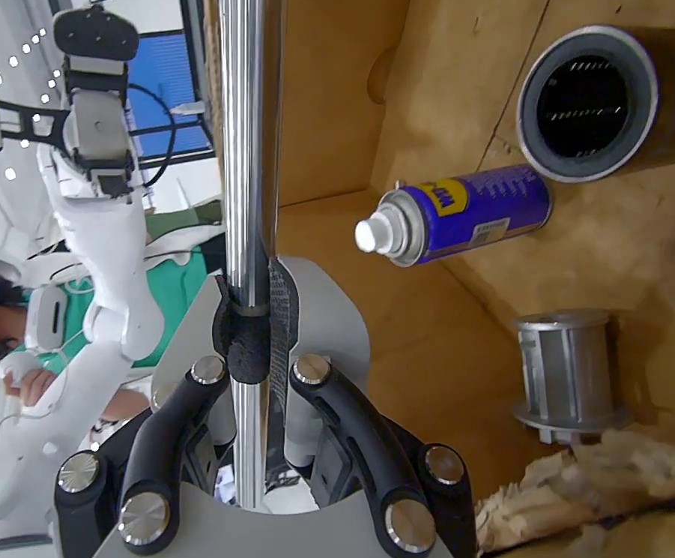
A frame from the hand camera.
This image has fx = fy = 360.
<question>I want to know how far the surface at 82,467 is from the camera. No need to be exact.</question>
<answer>It's 0.06 meters away.</answer>
<question>Which has the lower depth value, the surface at 526,64 or the surface at 347,262?</question>
<answer>Going with the surface at 526,64.</answer>
<question>Q: distance between the surface at 526,64 and the surface at 346,187? No need to be exact.</question>
<answer>Around 0.19 meters.</answer>
<question>camera to the surface at 455,57 distance pls
No need to be exact.</question>
<answer>It's 0.25 meters away.</answer>
